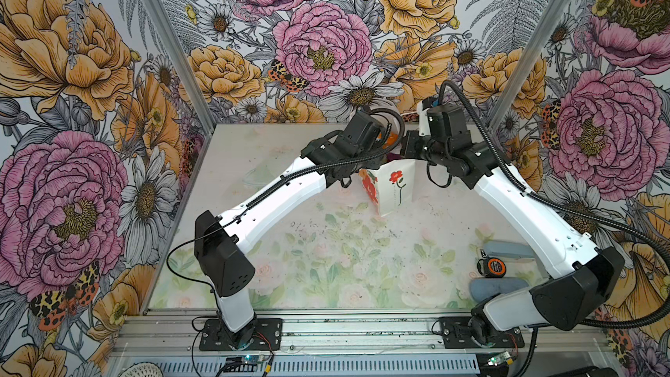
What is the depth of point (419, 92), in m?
1.16
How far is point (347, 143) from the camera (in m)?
0.57
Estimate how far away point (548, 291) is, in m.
0.45
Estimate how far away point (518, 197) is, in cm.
47.8
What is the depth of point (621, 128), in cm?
71.6
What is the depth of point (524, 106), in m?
1.08
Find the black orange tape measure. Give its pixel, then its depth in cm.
(492, 267), 83.4 cm
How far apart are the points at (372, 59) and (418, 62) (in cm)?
16.6
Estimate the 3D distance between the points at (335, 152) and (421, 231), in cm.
54.7
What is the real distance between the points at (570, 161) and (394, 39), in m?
0.65
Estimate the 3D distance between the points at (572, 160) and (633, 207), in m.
0.20
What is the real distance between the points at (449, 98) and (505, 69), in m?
0.21
